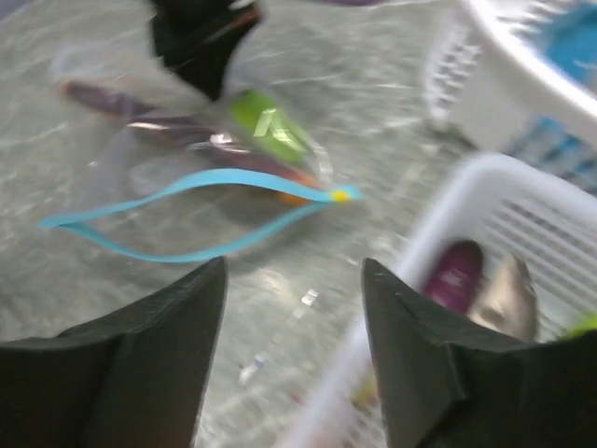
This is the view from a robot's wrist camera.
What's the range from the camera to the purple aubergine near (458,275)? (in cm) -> That's 30.4 centimeters.
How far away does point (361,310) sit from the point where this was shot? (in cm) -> Around 33.5 centimeters.
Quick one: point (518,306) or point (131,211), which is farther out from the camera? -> Point (131,211) is further away.
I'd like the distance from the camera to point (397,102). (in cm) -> I'd estimate 42.7 centimeters.
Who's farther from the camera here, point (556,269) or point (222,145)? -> That's point (222,145).
